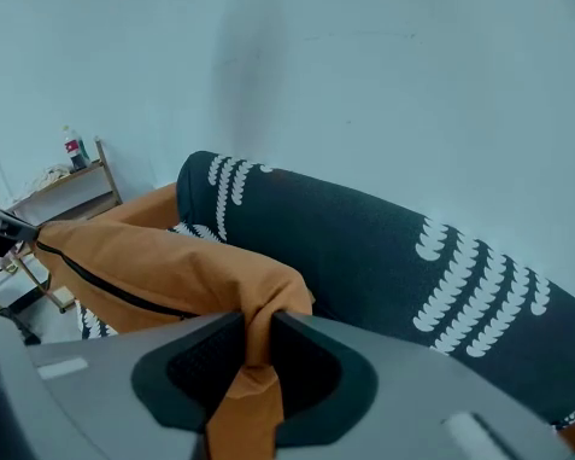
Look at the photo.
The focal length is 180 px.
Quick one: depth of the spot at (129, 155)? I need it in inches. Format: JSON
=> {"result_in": 33.6}
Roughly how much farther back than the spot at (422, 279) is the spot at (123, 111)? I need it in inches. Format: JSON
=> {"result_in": 16.7}
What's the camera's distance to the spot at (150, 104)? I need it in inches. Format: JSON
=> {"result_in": 28.6}
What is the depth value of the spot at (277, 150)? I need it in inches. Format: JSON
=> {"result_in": 17.0}
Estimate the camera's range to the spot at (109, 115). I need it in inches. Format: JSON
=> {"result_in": 25.5}
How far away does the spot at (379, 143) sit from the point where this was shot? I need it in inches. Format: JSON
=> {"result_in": 11.6}
